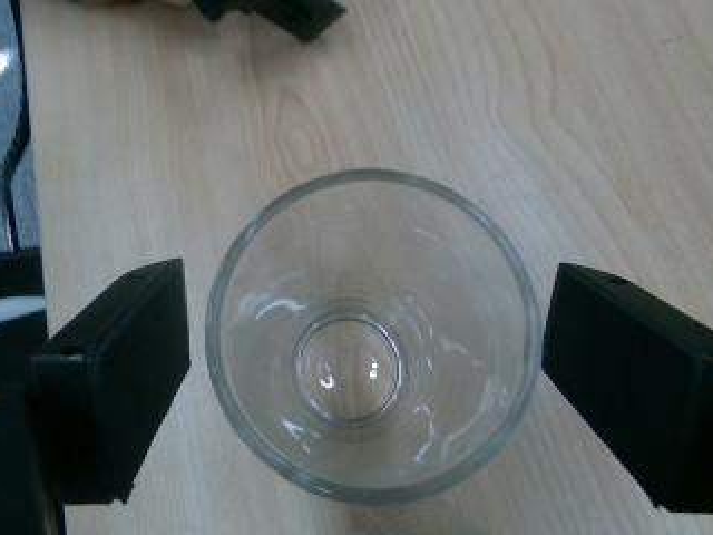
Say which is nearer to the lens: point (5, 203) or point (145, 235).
point (145, 235)
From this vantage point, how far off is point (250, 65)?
23.7 centimetres
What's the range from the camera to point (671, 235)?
22.2 centimetres
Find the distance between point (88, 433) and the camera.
6.3 centimetres
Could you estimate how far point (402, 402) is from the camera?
19.2 centimetres
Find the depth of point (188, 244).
20.8 centimetres
